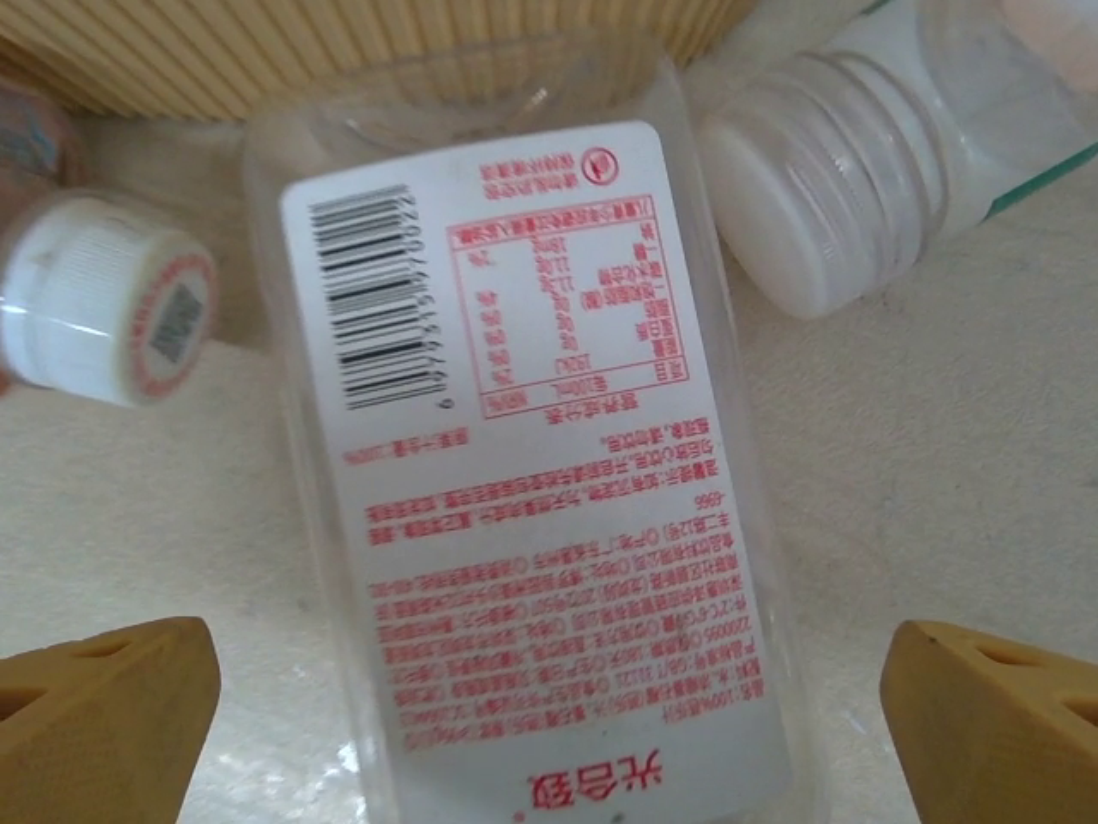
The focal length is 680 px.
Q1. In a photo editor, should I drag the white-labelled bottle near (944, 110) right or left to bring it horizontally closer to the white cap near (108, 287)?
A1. left

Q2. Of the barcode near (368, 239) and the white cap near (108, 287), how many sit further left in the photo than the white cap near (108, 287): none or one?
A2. none

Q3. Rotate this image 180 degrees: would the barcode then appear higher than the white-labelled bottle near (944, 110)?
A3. yes

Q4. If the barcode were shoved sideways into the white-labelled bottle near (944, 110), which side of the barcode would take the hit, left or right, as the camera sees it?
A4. right

